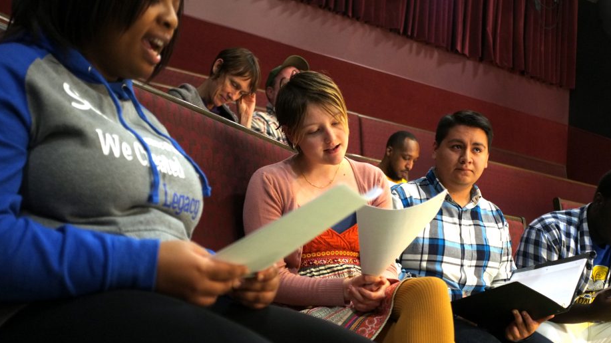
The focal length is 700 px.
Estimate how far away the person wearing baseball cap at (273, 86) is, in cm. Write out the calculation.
Endpoints: (293, 54), (267, 136)
True size ≈ 28.9 cm
Size in pixels = √((293 - 267)² + (136 - 54)²) = 86 px
Depth = focal length × true size / size in pixels = 700 × 28.9 / 86 = 235.2 cm
